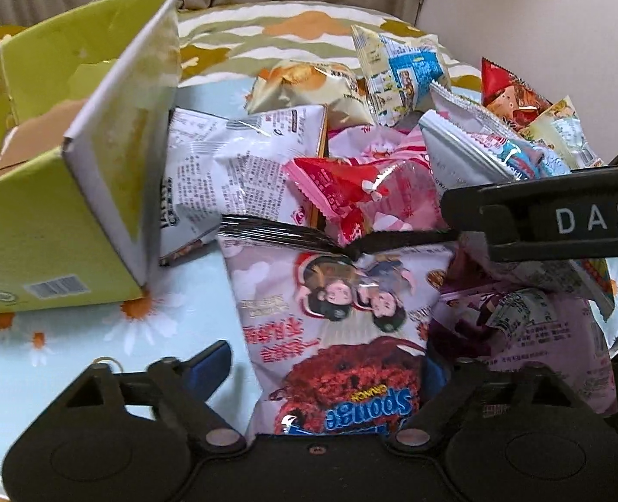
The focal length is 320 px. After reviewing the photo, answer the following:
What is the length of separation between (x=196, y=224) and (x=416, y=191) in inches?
5.05

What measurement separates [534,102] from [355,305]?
321mm

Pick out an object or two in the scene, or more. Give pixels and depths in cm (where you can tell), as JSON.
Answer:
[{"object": "rubber band", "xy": [108, 361]}, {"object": "Sponge Crunch bag", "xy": [341, 330], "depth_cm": 11.8}, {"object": "desk", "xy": [86, 352], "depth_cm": 16.6}]

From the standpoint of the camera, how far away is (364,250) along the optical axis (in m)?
0.14

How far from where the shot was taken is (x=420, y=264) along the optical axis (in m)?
0.13

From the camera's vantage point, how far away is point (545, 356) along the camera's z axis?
0.349 feet

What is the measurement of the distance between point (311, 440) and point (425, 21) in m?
1.62

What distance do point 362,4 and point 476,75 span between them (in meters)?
0.78

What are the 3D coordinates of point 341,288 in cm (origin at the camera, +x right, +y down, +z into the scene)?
(1.2, 1.4, 12.3)

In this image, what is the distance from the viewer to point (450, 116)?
0.22 metres

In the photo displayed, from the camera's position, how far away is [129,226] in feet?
0.52

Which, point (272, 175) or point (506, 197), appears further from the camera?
point (272, 175)

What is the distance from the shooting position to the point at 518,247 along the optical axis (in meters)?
0.09

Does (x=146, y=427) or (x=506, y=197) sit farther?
(x=506, y=197)

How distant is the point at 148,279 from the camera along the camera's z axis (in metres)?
0.20

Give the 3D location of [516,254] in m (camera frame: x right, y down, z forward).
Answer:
(0.070, 0.000, 0.094)

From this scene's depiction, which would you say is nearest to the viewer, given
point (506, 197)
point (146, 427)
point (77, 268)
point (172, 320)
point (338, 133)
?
point (146, 427)

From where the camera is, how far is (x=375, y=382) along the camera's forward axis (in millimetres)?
111
